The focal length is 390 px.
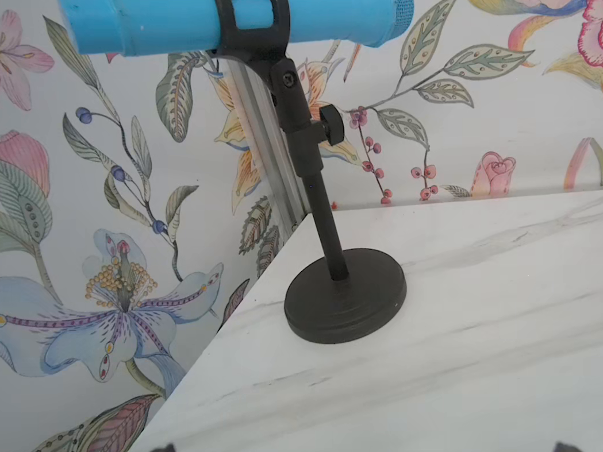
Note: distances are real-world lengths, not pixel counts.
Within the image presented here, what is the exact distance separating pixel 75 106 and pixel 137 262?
12.8 centimetres

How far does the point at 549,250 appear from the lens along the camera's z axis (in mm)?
314

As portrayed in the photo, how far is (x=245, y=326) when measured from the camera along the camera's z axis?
0.365m

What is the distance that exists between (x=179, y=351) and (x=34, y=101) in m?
0.232

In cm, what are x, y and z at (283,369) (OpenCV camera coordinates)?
(-1.2, 10.5, 30.3)

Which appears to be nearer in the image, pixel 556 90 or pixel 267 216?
pixel 556 90

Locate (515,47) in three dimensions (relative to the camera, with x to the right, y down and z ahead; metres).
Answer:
(0.227, -0.177, 0.388)

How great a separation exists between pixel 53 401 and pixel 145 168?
0.194m

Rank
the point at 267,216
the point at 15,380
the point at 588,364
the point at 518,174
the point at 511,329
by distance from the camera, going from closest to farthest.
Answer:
1. the point at 588,364
2. the point at 511,329
3. the point at 15,380
4. the point at 518,174
5. the point at 267,216

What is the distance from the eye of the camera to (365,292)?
326mm

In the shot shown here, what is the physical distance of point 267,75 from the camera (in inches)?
10.81

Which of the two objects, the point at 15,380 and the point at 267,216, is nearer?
the point at 15,380

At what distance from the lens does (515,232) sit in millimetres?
352

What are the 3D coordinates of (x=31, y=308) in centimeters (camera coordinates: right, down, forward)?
(-18.7, 5.7, 30.8)

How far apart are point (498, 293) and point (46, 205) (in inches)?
13.87

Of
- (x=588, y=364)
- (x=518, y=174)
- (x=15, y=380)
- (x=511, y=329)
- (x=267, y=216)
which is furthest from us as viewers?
(x=267, y=216)

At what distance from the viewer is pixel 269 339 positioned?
33.9cm

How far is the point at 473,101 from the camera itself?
43.0 centimetres

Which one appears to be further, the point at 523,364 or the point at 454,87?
the point at 454,87

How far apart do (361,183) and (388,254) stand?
0.171 meters

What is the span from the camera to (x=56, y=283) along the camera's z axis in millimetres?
323

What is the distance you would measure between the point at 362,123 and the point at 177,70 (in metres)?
0.215

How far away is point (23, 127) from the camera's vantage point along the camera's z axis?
1.032 feet
